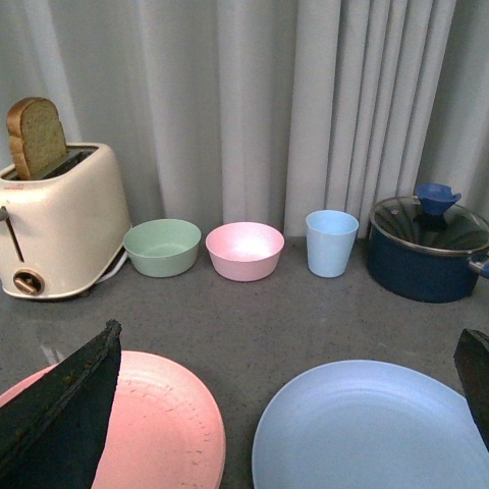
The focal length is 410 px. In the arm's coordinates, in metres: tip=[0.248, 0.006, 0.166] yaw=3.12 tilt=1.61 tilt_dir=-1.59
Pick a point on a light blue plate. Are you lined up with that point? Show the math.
Light blue plate: pixel (354, 423)
Spot straight below the gripper: below the image
Error right in the image ≈ 0.082 m
Error up in the image ≈ 0.188 m
Image right, in the arm's axes = (cos(yaw), sin(yaw)) = (cos(3.12), sin(3.12)) = (-1.000, 0.022)
Image up, in the arm's axes = (-sin(yaw), cos(yaw)) = (-0.022, -1.000)
Move = error right * image right + error up * image up = 0.082 * (-1.000, 0.022) + 0.188 * (-0.022, -1.000) = (-0.086, -0.186) m
Target = tip + move = (0.248, 0.006) + (-0.086, -0.186) = (0.162, -0.180) m
Distance to move = sqrt((-0.086)^2 + (-0.186)^2) = 0.205 m
Lined up (within 0.02 m)? 0.205 >= 0.02, so no
